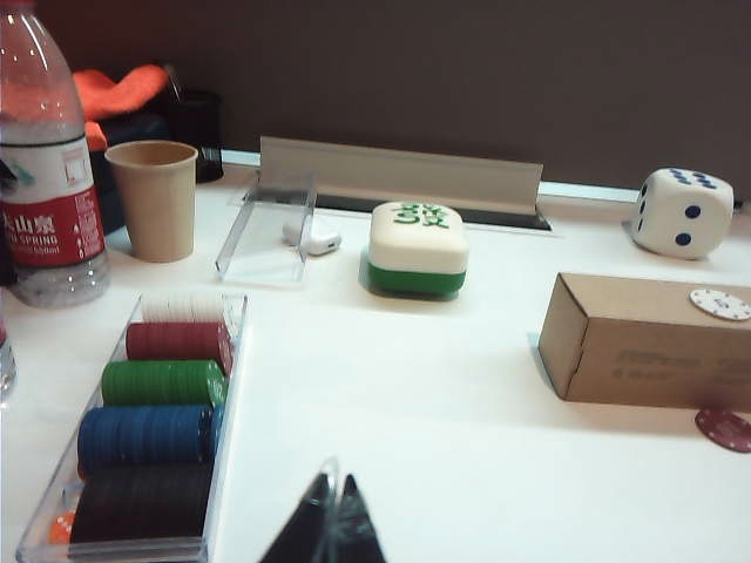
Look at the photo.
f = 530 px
Distance of the white chip at pixel x=719, y=304 from the gripper fingertips? Tell me briefly.
=> Looks like 35.6 cm.
